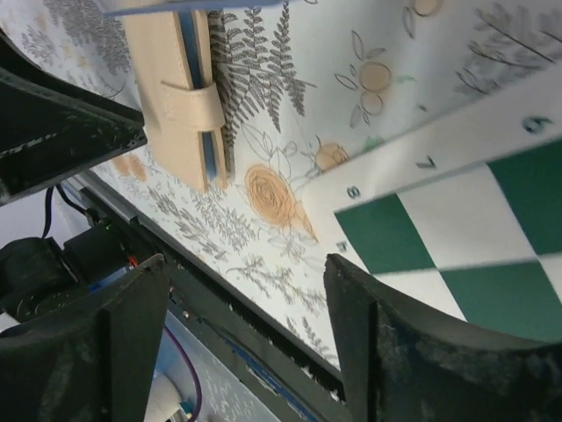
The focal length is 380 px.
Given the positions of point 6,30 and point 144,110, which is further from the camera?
point 6,30

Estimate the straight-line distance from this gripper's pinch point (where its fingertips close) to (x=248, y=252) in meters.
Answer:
0.12

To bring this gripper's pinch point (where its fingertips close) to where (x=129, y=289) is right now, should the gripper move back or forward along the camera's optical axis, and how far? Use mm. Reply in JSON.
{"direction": "back", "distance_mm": 47}

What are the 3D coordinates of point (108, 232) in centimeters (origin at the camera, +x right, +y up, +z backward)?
(-20.9, -2.6, -44.4)

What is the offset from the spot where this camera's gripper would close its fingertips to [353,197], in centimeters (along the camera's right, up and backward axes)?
(4.6, 2.6, -2.8)

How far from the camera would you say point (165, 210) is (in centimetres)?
34.3

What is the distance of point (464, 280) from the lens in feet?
0.52

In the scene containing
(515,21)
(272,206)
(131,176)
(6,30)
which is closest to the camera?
(515,21)

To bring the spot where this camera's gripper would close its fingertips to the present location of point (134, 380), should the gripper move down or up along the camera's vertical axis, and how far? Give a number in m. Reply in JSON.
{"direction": "down", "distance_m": 0.027}

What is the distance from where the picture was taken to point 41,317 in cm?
8.1

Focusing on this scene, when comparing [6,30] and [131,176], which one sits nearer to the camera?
[131,176]

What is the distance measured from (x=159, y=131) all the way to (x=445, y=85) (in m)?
0.16

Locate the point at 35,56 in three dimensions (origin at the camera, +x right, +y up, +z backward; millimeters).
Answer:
(-271, 171, -397)

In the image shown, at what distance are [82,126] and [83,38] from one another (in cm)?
14.2

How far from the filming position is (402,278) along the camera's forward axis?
180 mm

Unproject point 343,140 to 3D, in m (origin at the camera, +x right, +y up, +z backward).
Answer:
(0.027, 0.030, -0.167)

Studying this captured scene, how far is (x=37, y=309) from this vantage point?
1.208ft

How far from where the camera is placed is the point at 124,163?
1.181 ft

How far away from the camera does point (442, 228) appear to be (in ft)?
0.50

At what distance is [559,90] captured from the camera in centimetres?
10.9

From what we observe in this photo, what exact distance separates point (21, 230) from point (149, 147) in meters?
0.54

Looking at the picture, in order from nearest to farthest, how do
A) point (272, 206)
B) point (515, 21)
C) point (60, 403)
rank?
point (60, 403)
point (515, 21)
point (272, 206)

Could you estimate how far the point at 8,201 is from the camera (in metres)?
0.19

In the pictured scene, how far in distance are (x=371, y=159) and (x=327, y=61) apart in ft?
0.14

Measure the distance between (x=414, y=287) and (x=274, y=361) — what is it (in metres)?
0.19

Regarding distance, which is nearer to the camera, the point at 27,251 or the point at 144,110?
the point at 144,110

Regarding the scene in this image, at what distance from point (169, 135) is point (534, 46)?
17.6 cm
